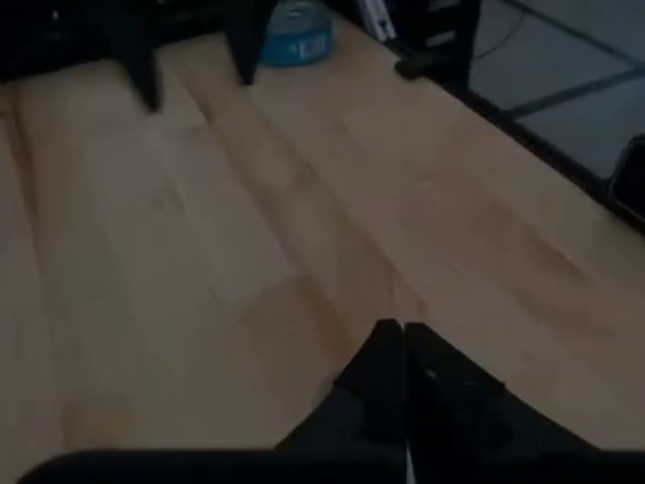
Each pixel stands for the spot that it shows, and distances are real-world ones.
The segment joining pixel (595, 73) and pixel (257, 145) has a length of 204.7cm.
Of pixel (563, 81) and pixel (257, 145), the one in front from the camera's view is pixel (257, 145).
Pixel (256, 142) sits 40.0cm from the camera.
Comparing pixel (595, 73) and pixel (122, 7), the more distant object is pixel (595, 73).
Pixel (147, 87) and pixel (147, 319) differ in depth, and the closer of them is pixel (147, 87).
The real-world distance between pixel (256, 142) and pixel (563, 81) is approximately 192.8cm.
